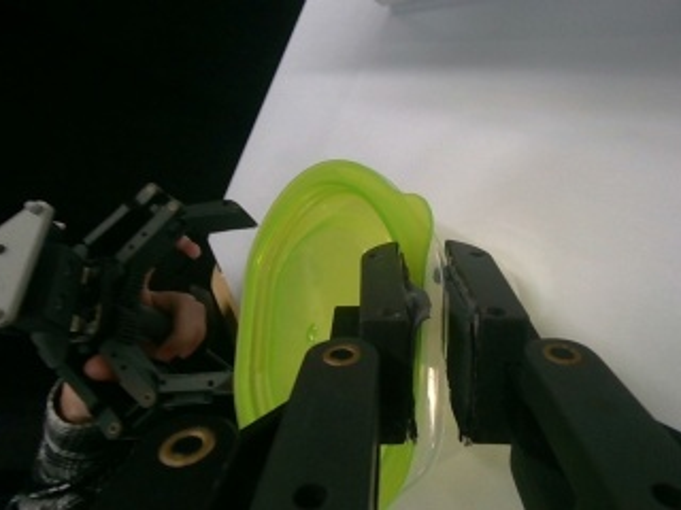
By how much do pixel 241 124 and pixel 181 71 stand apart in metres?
0.171

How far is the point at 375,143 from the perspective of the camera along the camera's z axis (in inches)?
10.59

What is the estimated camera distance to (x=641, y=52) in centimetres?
13.9

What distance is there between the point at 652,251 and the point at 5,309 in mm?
258

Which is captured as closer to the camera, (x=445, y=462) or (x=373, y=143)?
(x=445, y=462)

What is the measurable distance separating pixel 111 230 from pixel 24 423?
1181 millimetres

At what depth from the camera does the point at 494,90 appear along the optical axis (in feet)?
0.635

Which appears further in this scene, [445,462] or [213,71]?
[213,71]

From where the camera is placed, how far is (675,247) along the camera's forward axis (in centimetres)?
11.7

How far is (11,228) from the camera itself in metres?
0.236

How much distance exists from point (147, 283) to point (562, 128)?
0.877 ft

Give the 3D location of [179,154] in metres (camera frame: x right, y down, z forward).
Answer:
(-0.372, -0.236, 1.114)

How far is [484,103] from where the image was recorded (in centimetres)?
19.8

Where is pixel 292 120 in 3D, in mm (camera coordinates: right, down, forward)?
(-39, -114, 394)

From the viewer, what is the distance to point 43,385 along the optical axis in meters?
1.189

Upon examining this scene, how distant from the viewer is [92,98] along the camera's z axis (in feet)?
3.285

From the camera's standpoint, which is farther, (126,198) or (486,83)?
(126,198)
